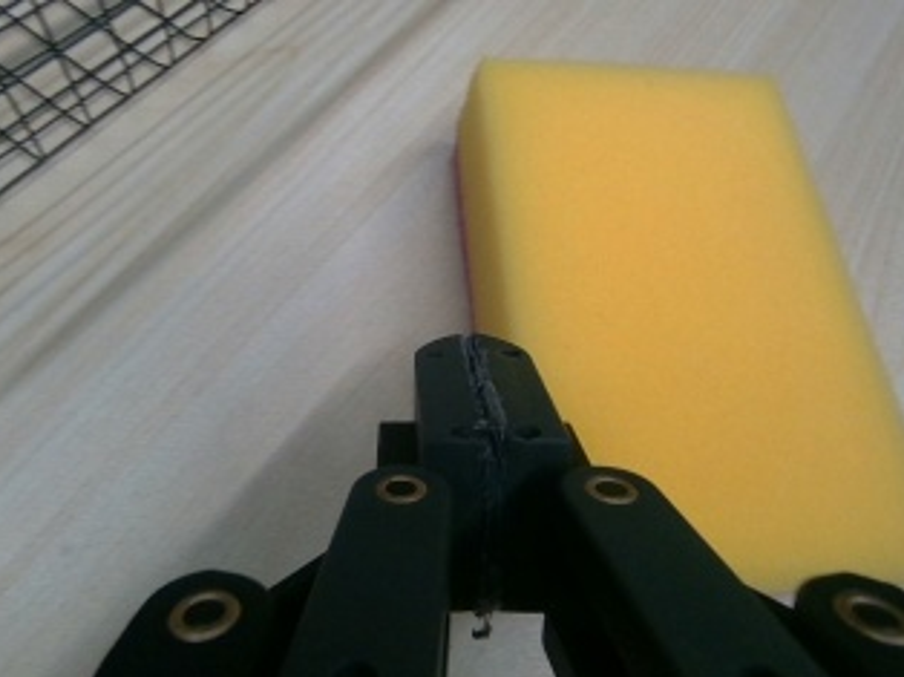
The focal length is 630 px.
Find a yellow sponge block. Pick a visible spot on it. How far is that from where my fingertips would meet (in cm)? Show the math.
Where the fingertips would meet: pixel (465, 387), depth: about 11.4 cm
Yellow sponge block: pixel (654, 266), depth: about 12.2 cm
Forward = object depth - fingertip depth = 12.2 - 11.4 = 0.8 cm
Right of the fingertips: about 3.8 cm
Down from the fingertips: about -2.3 cm
Total distance = sqrt(forward^2 + right^2 + down^2) = sqrt(0.8^2 + 3.8^2 + (-2.3)^2) = 4.5 cm
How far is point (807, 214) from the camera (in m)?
0.13
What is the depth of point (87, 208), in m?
0.14
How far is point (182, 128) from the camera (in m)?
0.15
